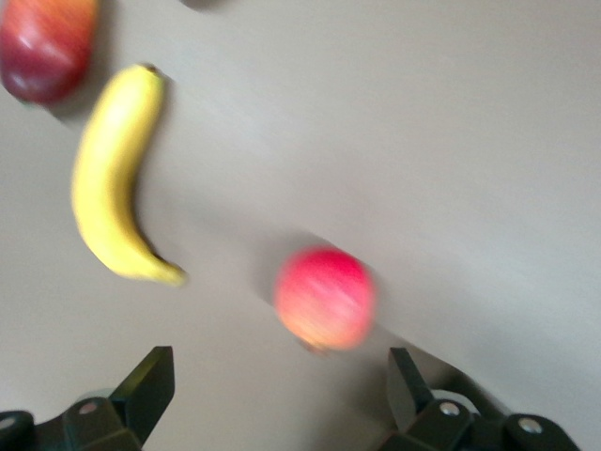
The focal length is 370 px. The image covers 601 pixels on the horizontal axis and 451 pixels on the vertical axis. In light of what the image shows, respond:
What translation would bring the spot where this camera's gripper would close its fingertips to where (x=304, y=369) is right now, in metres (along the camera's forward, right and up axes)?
(0.177, 0.011, -0.069)

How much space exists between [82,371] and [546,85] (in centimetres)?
50.4

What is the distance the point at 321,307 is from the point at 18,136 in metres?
0.33

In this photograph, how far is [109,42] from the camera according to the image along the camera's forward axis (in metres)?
0.33

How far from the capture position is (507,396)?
1.076ft

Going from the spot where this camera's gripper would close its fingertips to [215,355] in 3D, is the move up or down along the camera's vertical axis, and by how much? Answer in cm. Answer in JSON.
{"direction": "down", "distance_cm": 5.8}

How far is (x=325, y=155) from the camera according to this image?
1.062ft

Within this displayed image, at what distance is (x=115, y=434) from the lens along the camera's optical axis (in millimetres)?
86

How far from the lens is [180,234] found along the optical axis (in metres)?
0.34

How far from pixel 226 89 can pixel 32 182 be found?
0.690ft

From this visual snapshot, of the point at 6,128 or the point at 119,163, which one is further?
the point at 6,128

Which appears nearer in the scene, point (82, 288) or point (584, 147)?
point (584, 147)

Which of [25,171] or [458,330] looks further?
[25,171]

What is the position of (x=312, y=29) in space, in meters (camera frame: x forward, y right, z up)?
(0.316, 0.008, 0.175)

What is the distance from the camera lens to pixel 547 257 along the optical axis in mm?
316

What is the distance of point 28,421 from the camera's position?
9.8 centimetres

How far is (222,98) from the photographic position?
12.88 inches

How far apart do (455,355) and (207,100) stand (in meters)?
0.32

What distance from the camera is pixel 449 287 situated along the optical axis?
324mm

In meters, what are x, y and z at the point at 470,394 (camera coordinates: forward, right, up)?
(0.330, 0.153, -0.150)

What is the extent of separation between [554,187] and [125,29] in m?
0.41

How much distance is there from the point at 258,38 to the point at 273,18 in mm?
22

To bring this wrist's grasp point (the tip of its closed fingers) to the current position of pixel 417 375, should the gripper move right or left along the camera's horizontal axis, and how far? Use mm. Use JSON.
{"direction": "right", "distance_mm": 50}

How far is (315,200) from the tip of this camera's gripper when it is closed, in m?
0.19

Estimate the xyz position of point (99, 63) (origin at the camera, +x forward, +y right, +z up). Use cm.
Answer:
(33.4, -18.9, 15.4)
